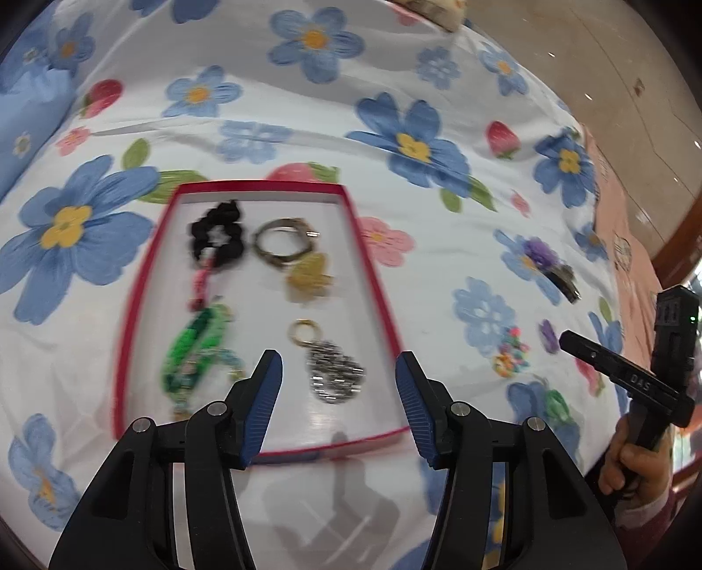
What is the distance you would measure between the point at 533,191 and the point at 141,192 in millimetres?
834

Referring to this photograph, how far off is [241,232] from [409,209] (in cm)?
23.0

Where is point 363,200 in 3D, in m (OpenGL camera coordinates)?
(0.033, 0.118, -0.346)

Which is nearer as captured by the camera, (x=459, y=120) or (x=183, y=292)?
(x=183, y=292)

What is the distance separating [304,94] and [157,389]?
49.7 cm

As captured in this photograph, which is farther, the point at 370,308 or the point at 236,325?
the point at 370,308

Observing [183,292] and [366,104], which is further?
[366,104]

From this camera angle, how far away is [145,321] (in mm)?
182

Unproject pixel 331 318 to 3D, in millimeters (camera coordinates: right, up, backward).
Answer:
(-6, -26, -233)

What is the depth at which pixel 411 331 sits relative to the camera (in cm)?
24.4

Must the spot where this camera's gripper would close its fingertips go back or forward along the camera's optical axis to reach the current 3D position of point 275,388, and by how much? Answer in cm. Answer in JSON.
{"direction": "back", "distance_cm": 2.8}

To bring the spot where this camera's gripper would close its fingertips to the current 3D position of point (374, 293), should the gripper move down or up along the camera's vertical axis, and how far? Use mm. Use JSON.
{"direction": "up", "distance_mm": 31}

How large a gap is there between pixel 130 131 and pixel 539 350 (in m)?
0.696

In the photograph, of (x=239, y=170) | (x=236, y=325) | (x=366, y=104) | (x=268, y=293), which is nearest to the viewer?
(x=236, y=325)

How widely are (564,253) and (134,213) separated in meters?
0.858

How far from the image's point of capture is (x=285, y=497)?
0.117 m

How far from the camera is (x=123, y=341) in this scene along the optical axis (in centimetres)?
14.7

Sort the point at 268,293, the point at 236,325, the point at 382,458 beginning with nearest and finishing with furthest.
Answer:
the point at 382,458 → the point at 236,325 → the point at 268,293

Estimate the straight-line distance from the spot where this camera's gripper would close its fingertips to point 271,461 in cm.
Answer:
8.0

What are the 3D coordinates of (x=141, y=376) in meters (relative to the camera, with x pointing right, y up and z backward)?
(-0.148, -0.066, -0.156)

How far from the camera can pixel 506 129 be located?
0.496 meters

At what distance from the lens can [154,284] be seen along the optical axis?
0.203m

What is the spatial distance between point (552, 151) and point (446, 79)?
38.2 centimetres

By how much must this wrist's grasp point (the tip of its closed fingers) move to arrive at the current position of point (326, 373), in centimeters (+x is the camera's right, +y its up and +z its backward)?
(-0.9, -3.0, -7.0)

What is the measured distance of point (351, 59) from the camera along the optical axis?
1.220 feet

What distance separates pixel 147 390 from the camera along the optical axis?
15.2 centimetres

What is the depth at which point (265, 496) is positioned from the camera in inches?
4.50
